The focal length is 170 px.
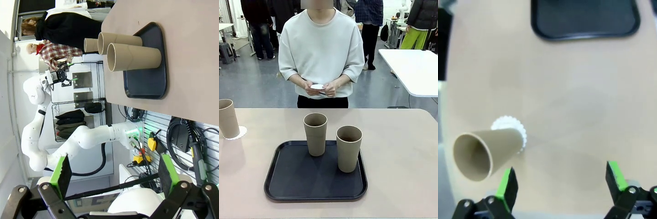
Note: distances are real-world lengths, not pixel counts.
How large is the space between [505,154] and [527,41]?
0.877ft

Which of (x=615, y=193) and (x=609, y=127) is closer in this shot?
(x=615, y=193)

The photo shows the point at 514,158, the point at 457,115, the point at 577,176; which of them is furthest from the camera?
the point at 457,115

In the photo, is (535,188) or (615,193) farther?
(535,188)

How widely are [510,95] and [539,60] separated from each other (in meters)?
0.11

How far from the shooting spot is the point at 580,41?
35.5cm

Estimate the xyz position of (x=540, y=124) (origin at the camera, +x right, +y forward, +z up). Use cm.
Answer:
(-1.6, 38.0, -3.5)

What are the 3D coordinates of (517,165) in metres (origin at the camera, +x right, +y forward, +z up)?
(-0.076, 0.396, -0.140)

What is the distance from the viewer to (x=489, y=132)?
0.28m

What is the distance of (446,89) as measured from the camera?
1.463 feet

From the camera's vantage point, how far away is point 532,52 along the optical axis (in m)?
0.38

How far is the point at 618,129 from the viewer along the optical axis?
0.34 metres

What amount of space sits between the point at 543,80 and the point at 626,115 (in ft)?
0.66

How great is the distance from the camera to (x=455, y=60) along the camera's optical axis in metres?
0.44

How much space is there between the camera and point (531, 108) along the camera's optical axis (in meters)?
0.38

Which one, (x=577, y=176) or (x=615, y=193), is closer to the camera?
(x=615, y=193)

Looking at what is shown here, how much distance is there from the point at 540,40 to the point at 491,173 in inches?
12.09

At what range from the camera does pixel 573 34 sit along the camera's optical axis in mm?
355

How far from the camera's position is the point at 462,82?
429 mm

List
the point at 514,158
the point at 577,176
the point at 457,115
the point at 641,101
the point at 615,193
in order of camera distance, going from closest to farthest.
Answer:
1. the point at 615,193
2. the point at 641,101
3. the point at 577,176
4. the point at 514,158
5. the point at 457,115

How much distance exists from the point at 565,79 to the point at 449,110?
353 millimetres

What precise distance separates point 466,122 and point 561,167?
285mm

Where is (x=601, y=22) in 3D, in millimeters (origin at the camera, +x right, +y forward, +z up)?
(125, 339, 203)
